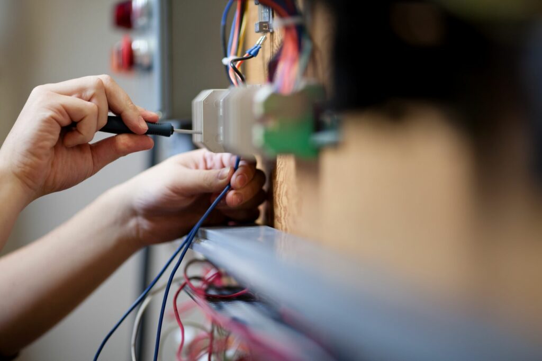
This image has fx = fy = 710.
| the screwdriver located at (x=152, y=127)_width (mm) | 13 |
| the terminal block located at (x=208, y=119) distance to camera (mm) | 798 |
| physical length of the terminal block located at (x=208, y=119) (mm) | 67 |
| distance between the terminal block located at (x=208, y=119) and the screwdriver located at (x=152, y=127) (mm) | 63 |
